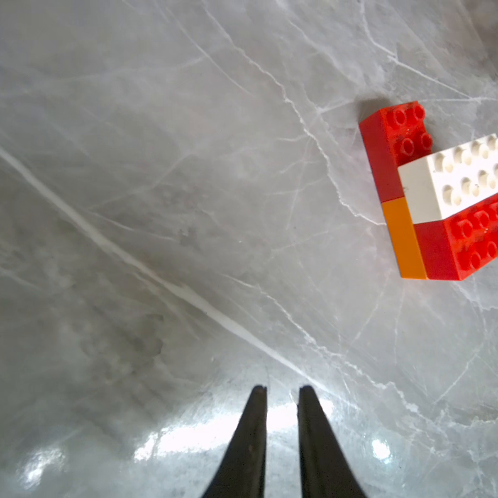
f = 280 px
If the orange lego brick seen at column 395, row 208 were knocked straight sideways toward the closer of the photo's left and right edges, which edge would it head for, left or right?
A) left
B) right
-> B)
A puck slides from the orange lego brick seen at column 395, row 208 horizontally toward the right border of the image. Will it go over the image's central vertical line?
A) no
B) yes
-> A)
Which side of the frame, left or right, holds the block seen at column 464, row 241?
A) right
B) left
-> A)
